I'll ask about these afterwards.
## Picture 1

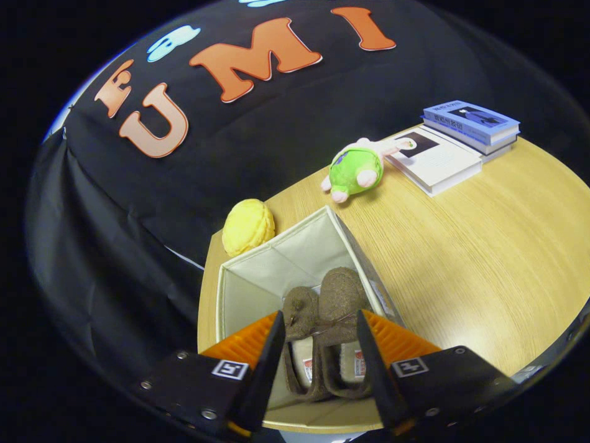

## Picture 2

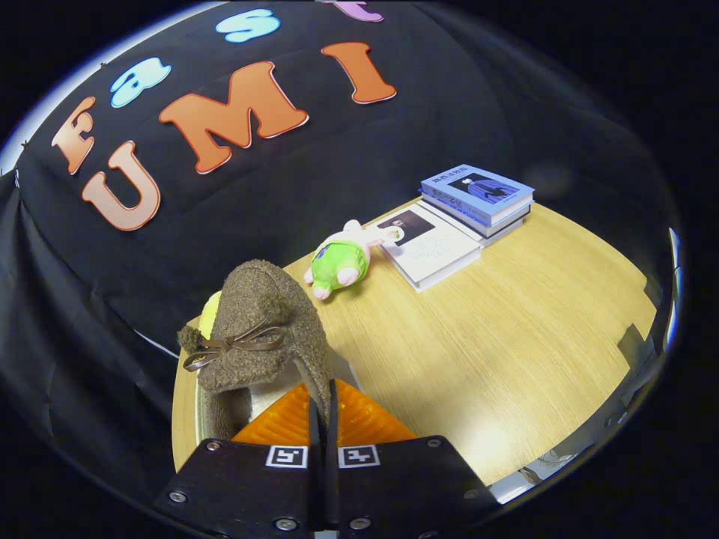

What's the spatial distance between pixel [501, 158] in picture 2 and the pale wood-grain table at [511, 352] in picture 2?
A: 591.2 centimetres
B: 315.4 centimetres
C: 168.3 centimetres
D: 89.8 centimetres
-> D
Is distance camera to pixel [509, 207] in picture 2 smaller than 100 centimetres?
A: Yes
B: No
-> A
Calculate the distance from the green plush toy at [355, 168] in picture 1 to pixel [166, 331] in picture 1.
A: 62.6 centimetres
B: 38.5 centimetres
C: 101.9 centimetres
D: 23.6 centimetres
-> C
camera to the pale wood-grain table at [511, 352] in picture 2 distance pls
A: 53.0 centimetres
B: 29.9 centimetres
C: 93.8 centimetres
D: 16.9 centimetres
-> B
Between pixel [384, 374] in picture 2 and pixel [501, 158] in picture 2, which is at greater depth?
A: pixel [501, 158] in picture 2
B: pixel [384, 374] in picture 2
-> A
